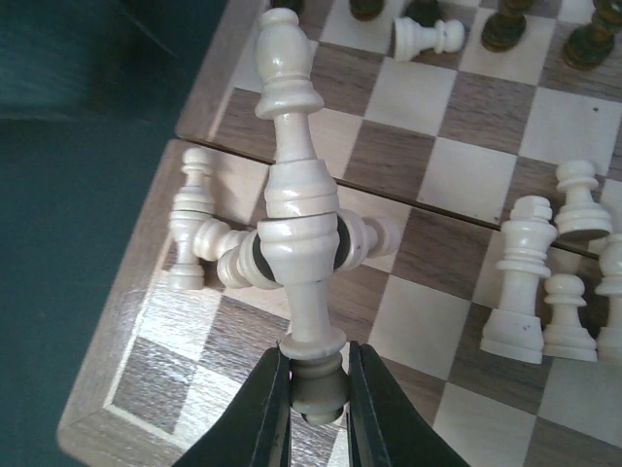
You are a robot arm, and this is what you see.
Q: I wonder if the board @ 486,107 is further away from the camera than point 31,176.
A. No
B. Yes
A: A. No
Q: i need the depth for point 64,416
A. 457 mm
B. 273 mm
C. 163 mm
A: C. 163 mm
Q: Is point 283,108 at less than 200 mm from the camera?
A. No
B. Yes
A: B. Yes
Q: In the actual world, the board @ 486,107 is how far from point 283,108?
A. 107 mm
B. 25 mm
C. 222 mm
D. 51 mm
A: A. 107 mm
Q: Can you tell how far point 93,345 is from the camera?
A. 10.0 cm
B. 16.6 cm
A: B. 16.6 cm
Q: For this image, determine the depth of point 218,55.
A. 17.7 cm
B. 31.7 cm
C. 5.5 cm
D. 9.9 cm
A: A. 17.7 cm
